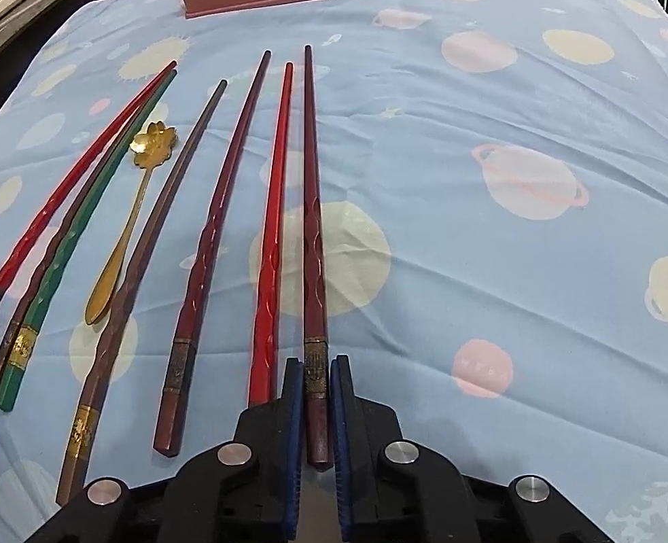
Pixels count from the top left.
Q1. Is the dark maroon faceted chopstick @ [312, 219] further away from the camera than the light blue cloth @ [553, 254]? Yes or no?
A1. Yes.

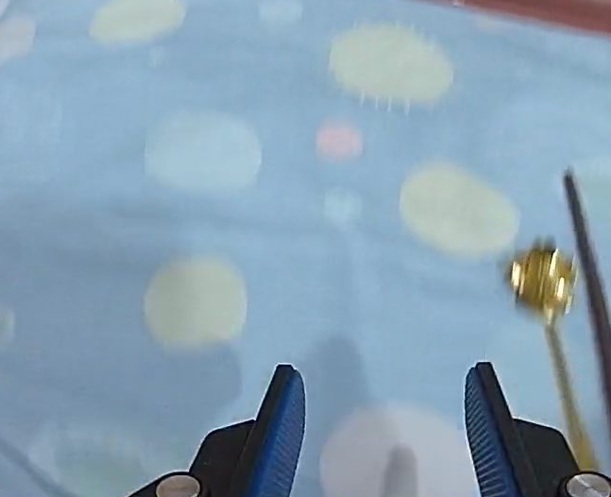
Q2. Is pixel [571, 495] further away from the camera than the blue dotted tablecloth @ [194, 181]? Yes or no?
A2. No.

